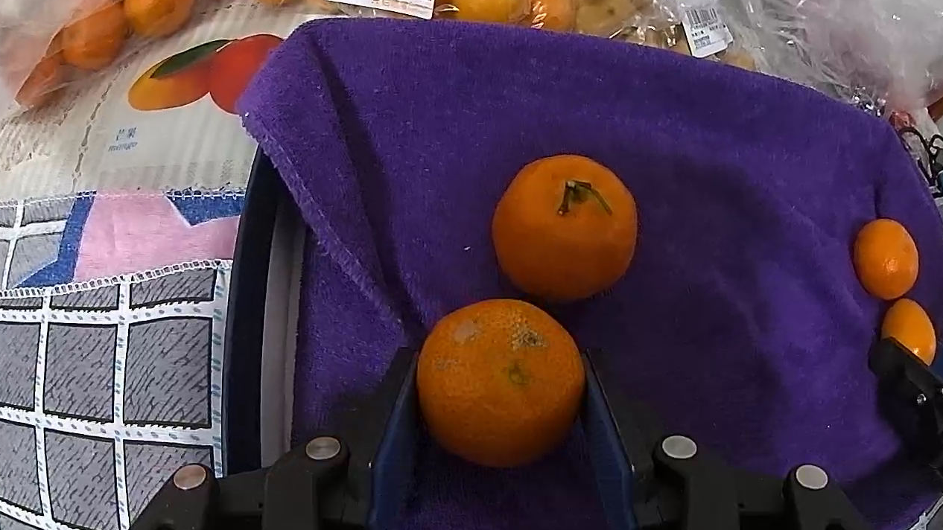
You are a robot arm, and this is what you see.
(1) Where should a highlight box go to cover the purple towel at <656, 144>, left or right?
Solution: right
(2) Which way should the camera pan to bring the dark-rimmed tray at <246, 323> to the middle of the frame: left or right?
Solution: left
